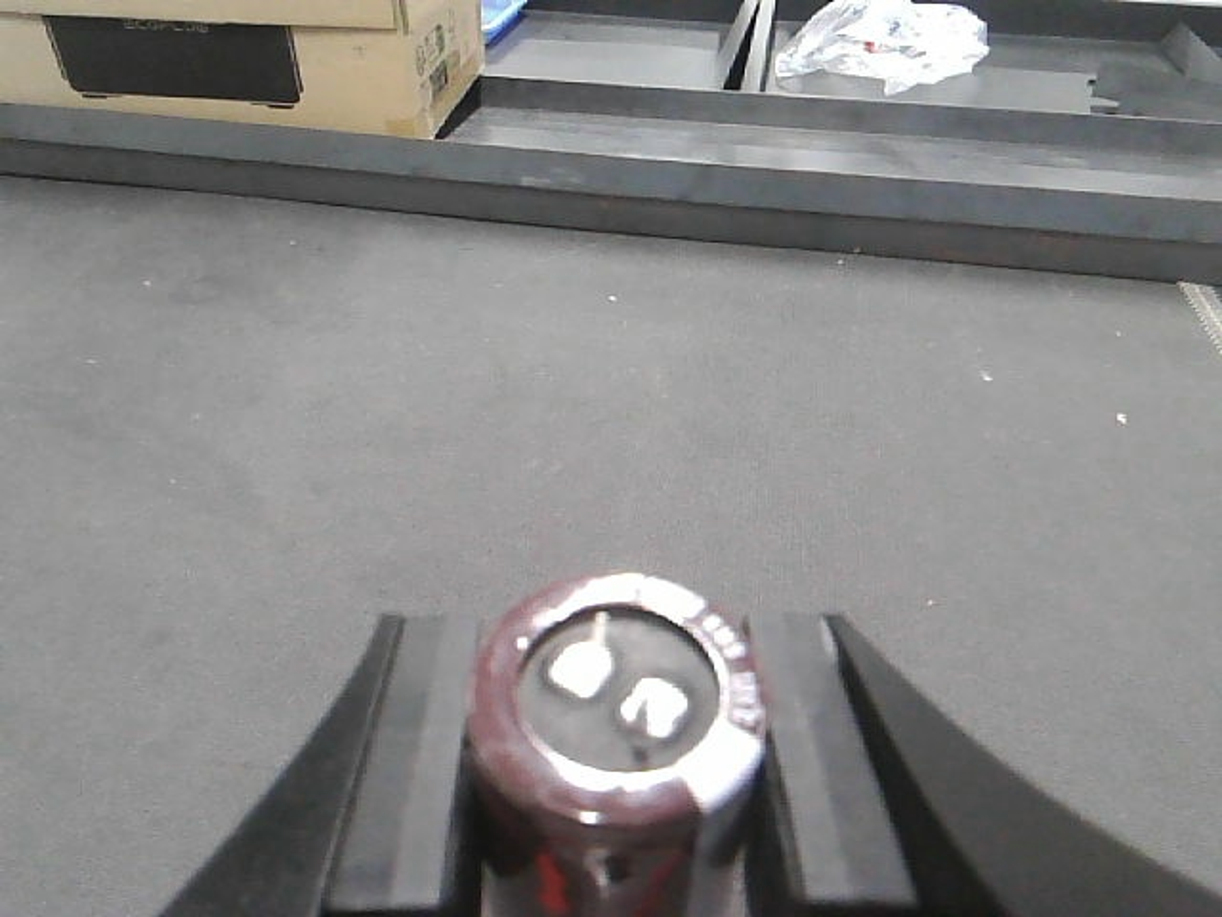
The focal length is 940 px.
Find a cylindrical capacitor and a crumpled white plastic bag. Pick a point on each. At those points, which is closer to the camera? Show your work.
Cylindrical capacitor: at (621, 717), depth ~ 8.8 cm
Crumpled white plastic bag: at (888, 39), depth ~ 142.7 cm
Depths: 8.8 < 142.7
Closer to the camera: cylindrical capacitor
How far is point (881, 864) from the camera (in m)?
0.077
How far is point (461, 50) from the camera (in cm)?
101.1
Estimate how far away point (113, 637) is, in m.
0.531
